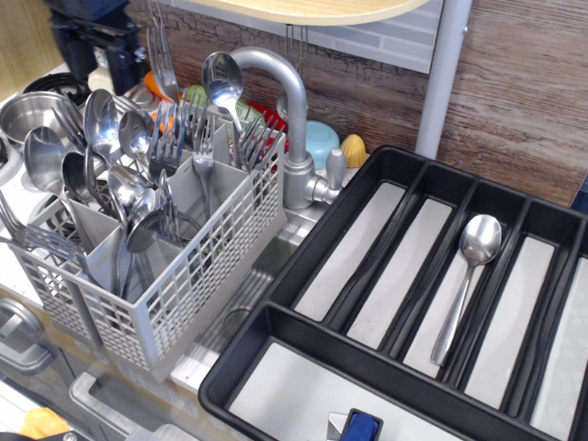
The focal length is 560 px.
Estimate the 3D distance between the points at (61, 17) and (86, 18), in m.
0.042
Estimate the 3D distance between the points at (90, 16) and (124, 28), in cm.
3.2
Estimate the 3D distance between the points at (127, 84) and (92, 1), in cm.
7.3
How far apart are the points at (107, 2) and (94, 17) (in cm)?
1.9
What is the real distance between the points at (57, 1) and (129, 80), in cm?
8.6
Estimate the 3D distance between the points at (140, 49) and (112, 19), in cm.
3.1
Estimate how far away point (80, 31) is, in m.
0.479
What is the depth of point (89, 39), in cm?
47.9
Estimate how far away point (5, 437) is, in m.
0.253
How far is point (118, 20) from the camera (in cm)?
45.5
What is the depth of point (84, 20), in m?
0.455
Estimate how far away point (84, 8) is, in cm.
44.7
